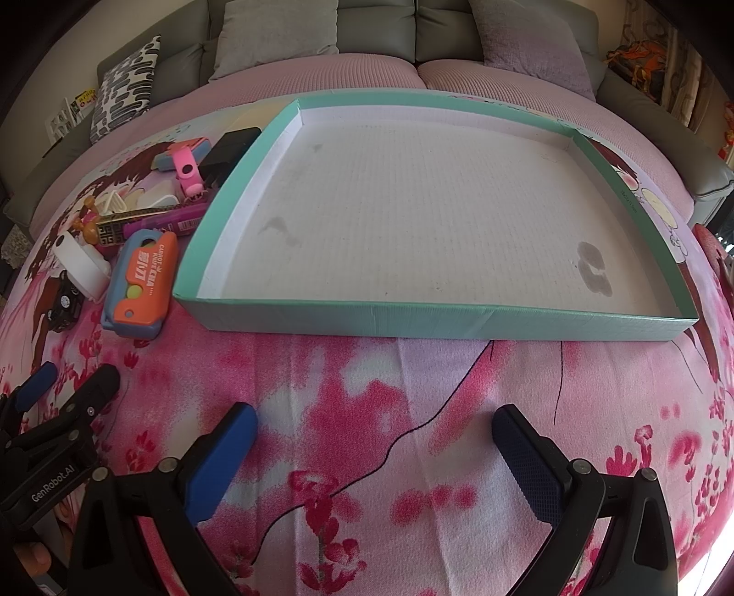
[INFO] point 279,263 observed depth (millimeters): 140
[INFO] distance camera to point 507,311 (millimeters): 94
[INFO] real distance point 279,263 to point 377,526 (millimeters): 130
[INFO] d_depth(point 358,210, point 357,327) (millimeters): 46
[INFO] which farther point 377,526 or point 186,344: point 186,344
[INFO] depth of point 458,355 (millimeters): 117
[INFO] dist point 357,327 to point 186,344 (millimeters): 89
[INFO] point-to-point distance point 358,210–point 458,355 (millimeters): 99
